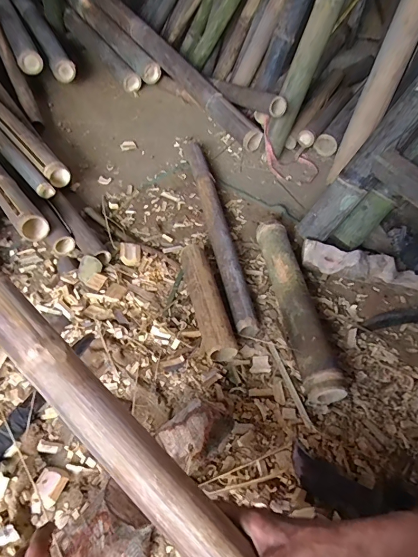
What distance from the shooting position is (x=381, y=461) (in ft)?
1.934

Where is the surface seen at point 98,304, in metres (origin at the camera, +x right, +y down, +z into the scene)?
(-0.215, 0.051, 0.740)

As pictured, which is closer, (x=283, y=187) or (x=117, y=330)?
(x=117, y=330)

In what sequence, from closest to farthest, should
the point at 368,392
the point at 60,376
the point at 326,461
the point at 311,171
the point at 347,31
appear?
the point at 60,376 → the point at 326,461 → the point at 368,392 → the point at 311,171 → the point at 347,31

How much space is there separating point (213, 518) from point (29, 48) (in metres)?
1.476

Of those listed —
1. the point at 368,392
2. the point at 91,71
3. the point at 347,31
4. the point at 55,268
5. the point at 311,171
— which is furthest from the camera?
the point at 91,71

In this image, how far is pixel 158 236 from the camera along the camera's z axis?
0.894 m

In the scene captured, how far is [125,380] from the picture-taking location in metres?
0.646

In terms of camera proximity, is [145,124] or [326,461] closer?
[326,461]

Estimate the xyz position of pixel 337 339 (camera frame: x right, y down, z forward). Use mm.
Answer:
(249, 119, 733)

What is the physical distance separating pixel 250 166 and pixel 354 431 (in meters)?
0.774

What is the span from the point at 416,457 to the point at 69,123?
1.252 meters

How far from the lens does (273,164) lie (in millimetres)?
1105

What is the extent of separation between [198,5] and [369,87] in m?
0.854

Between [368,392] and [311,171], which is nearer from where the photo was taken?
[368,392]

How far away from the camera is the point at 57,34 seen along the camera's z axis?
1.493 m

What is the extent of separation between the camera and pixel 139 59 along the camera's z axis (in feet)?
4.351

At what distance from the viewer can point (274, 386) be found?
0.659m

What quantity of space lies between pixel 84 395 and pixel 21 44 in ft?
4.387

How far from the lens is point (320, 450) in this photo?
0.593 meters

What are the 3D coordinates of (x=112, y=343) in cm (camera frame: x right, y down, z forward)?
(-17.2, 11.7, 67.6)

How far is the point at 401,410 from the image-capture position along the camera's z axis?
0.647 meters

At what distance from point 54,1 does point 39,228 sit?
1.206 metres
